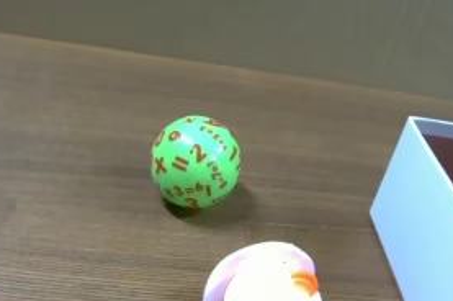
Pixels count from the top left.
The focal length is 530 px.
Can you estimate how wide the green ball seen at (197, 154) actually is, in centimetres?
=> 6.0 centimetres
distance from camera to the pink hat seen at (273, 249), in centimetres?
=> 29.6 centimetres
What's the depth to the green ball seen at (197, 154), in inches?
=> 13.9 inches
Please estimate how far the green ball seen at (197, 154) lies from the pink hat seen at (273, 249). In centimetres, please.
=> 8.8 centimetres
